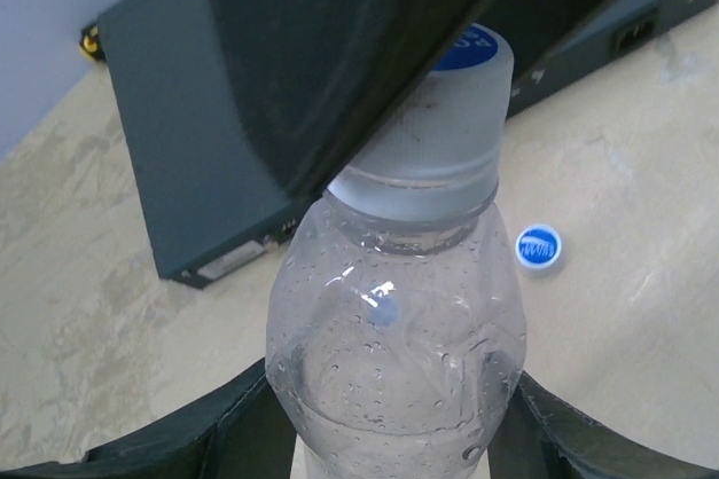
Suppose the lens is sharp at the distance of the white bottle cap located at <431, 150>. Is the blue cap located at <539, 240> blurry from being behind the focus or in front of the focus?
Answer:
behind the focus
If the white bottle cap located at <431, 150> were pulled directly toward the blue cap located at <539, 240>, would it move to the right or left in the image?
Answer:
right
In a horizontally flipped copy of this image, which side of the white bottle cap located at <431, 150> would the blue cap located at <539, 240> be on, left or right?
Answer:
left
